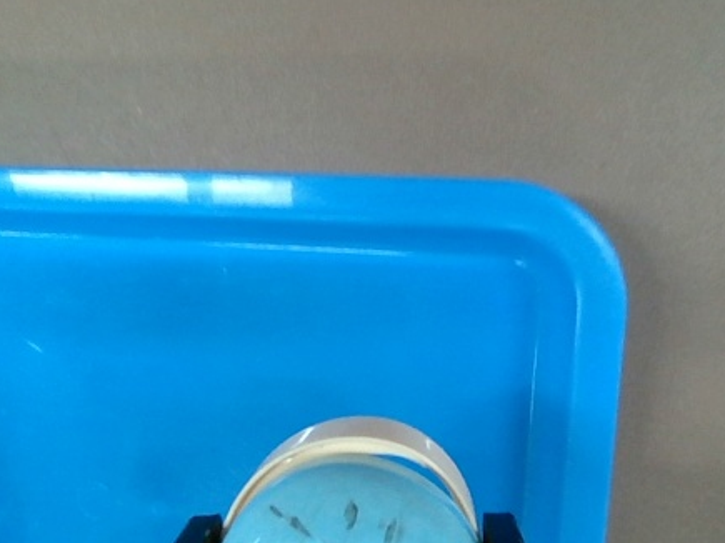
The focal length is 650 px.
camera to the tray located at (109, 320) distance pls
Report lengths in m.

~0.256 meters

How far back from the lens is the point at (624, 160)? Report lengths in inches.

~8.0 inches

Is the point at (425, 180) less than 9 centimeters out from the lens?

no

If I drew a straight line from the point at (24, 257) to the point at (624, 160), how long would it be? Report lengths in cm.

~22.8 centimeters

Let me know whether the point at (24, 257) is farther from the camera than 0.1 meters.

yes

